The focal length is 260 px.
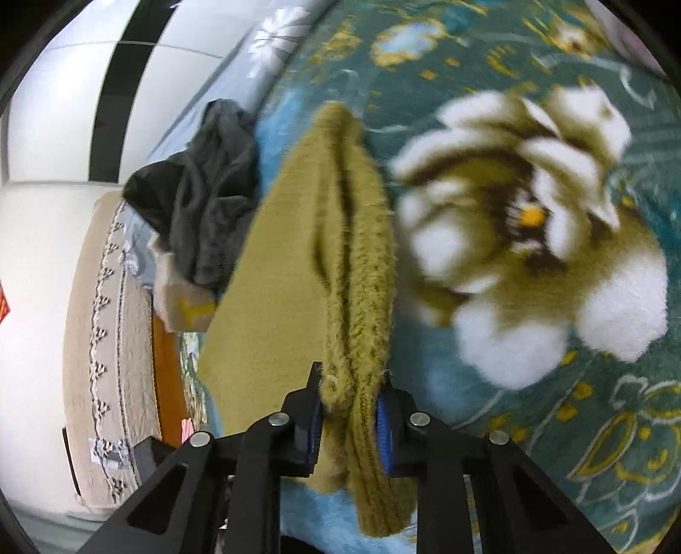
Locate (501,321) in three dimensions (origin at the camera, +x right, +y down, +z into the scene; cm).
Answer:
(7.6, 1.1, 11.2)

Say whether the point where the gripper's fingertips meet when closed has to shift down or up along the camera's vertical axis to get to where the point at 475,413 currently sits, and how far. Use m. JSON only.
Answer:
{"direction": "down", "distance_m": 0.023}

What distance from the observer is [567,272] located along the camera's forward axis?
8.7cm

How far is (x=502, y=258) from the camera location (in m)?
0.113

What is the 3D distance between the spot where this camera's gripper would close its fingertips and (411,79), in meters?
0.230

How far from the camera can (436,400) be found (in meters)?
0.133

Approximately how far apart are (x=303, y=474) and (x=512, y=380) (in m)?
0.102

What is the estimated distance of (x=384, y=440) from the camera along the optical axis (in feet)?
0.250

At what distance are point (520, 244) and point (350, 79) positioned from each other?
0.831 feet

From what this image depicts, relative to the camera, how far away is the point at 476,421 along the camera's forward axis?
11.5cm

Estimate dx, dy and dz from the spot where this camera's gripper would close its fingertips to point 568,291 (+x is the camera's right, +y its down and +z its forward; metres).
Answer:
(0.100, -0.041, -0.042)

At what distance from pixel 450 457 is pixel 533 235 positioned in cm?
10.5

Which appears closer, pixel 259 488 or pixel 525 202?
pixel 259 488

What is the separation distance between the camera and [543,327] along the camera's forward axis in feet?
0.314

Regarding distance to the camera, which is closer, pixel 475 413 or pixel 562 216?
pixel 562 216

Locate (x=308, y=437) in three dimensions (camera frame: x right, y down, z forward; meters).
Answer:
(-0.012, 0.043, 0.073)

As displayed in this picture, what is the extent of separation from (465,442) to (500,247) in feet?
0.309

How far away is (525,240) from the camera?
0.339 ft

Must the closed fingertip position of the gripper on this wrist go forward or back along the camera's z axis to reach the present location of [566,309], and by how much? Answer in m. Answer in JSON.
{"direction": "back", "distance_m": 0.042}

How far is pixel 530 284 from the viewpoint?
0.334ft

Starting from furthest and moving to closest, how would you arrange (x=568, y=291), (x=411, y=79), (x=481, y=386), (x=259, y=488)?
(x=411, y=79) → (x=481, y=386) → (x=568, y=291) → (x=259, y=488)

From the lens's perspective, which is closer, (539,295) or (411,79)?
(539,295)

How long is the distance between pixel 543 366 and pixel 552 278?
0.041 m

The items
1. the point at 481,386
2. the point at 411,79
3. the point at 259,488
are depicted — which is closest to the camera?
the point at 259,488

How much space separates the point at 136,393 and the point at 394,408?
1.075m

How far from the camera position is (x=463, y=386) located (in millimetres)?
123

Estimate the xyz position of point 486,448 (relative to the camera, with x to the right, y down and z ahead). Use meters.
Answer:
(0.043, 0.045, 0.063)
